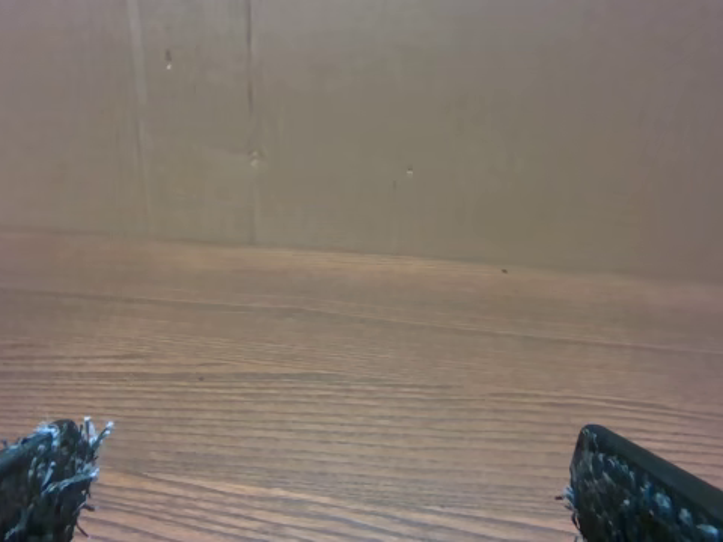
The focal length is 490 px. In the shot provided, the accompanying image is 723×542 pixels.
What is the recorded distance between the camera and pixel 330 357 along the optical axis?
432 mm

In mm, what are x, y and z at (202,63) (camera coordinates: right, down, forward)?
(-186, -242, 559)

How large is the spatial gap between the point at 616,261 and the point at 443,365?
327 mm

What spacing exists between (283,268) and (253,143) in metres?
0.159

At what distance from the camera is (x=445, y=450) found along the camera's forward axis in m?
0.342

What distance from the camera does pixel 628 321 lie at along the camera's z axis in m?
0.517

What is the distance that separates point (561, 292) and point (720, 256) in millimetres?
220

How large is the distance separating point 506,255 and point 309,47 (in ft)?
1.135

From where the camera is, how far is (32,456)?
0.074 m

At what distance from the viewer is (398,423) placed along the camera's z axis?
1.188 ft

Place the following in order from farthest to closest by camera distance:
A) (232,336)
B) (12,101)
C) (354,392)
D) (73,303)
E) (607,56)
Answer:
(12,101), (607,56), (73,303), (232,336), (354,392)

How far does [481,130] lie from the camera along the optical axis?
570 mm

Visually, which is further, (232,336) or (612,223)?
(612,223)

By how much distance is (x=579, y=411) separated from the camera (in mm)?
387

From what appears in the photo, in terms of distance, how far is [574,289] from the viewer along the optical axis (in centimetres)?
57.5

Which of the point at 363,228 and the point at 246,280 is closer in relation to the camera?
the point at 246,280

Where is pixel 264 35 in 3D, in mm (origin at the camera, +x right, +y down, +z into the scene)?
(-110, -266, 543)

